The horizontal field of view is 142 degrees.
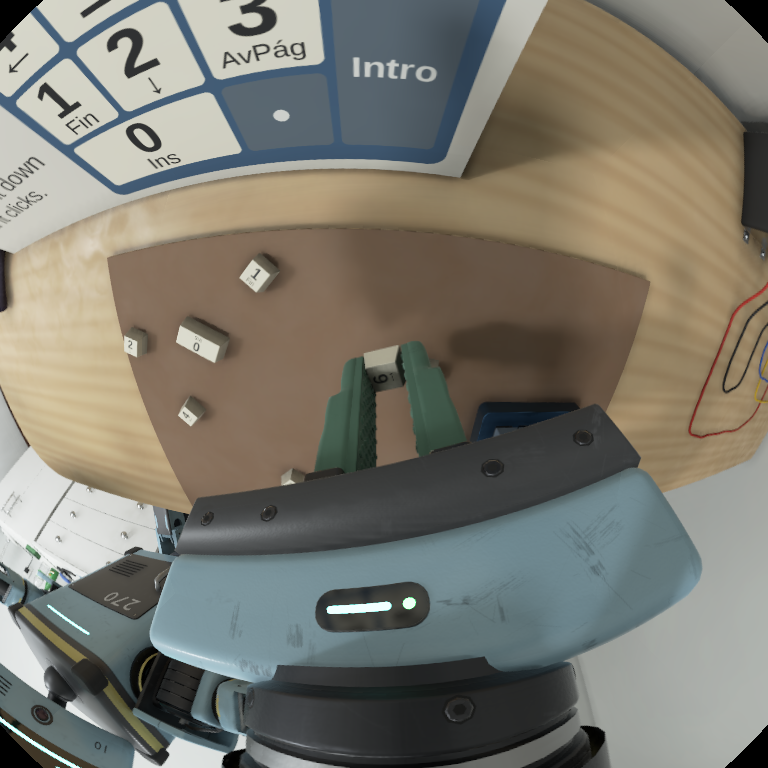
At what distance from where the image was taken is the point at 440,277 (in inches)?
6.94

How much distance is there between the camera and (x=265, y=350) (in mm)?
197

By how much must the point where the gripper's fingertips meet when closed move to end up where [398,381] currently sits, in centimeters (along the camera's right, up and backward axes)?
(0.5, -0.7, 1.1)

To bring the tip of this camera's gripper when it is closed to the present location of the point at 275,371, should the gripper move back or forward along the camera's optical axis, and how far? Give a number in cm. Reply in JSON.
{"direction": "forward", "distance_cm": 5.3}

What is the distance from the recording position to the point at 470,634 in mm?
32

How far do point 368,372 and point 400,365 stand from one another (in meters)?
0.015

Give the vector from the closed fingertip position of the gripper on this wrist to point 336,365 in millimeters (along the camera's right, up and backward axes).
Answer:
(-33, 4, -52)

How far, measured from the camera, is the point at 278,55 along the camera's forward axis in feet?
0.204

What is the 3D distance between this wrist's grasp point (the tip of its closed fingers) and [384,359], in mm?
14

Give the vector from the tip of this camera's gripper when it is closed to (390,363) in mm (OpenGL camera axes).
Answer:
(1, 1, 16)

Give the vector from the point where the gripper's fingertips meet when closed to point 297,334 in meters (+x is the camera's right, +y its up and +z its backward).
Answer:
(-0.057, 0.023, -0.040)

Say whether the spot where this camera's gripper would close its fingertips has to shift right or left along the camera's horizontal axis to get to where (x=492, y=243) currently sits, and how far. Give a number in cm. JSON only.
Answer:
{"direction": "right", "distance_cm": 6.3}

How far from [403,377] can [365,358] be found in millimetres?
20

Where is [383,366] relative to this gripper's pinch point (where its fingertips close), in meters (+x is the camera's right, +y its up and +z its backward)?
(-0.002, -0.001, 0.015)

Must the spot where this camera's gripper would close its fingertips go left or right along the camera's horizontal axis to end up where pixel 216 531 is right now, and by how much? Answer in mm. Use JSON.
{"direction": "left", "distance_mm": 43}

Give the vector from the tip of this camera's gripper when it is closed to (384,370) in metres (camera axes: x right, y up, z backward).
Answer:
(-0.002, -0.002, 0.014)

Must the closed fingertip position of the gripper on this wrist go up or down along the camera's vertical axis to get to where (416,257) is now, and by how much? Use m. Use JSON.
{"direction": "up", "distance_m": 0.065}

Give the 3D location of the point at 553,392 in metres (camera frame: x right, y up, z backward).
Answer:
(0.135, -0.007, -0.222)

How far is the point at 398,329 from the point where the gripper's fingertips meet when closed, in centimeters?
4.9

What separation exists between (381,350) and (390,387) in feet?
0.059
